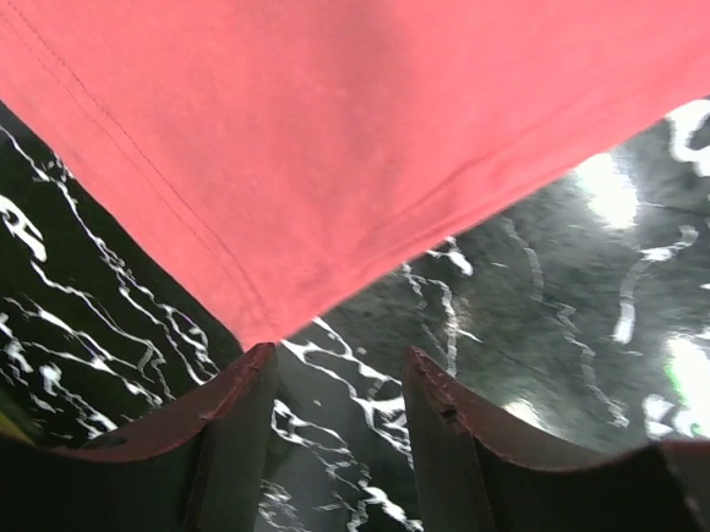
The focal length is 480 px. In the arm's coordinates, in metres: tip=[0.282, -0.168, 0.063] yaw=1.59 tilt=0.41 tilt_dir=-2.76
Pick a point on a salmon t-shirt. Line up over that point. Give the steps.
Salmon t-shirt: pixel (284, 147)
Going straight down, the gripper lands at: (358, 285)
Offset right in the image ~ -0.029 m
Offset up in the image ~ 0.054 m
Image right, in the arm's axes = (cos(yaw), sin(yaw)) = (cos(1.59), sin(1.59)) = (-0.019, 1.000)
Image up, in the arm's axes = (-sin(yaw), cos(yaw)) = (-1.000, -0.019)
Move = offset right * image right + offset up * image up = -0.029 * (-0.019, 1.000) + 0.054 * (-1.000, -0.019) = (-0.053, -0.030) m
Target = tip + move = (0.282, -0.168) + (-0.053, -0.030) = (0.229, -0.198) m
Length of the move = sqrt((-0.053)**2 + (-0.030)**2) = 0.061 m
Lined up already (within 0.02 m)? 0.061 >= 0.02, so no
